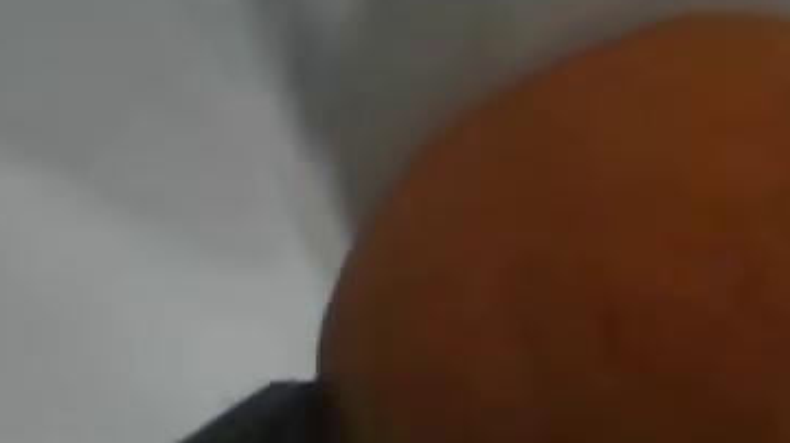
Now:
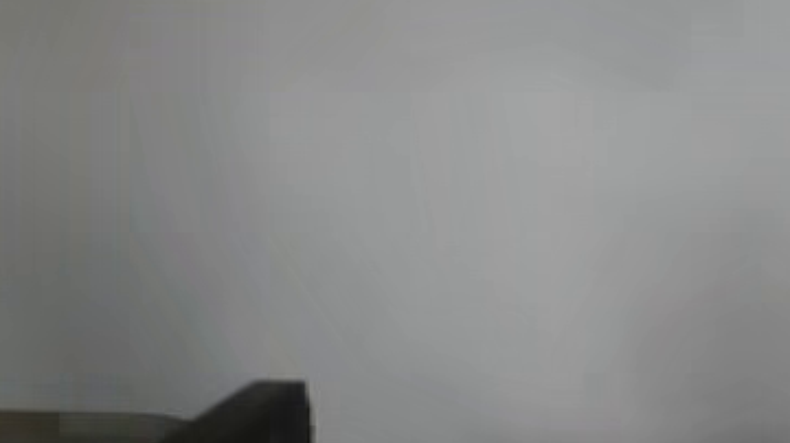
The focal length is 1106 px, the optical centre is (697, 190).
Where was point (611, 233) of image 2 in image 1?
out of view
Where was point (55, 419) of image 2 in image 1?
out of view
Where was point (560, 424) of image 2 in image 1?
out of view
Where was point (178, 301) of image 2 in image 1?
out of view
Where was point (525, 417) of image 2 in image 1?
out of view
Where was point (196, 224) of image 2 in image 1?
out of view
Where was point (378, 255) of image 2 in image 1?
out of view
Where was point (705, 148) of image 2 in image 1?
out of view
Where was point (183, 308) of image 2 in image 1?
out of view
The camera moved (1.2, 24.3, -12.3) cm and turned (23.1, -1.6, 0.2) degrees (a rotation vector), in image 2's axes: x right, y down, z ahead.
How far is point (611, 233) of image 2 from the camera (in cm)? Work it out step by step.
Same point in image 1: out of view, so can't triangulate
Depth ≈ 31.1 cm
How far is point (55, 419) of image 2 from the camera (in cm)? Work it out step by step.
Same point in image 1: out of view, so can't triangulate
Depth ≈ 34.3 cm
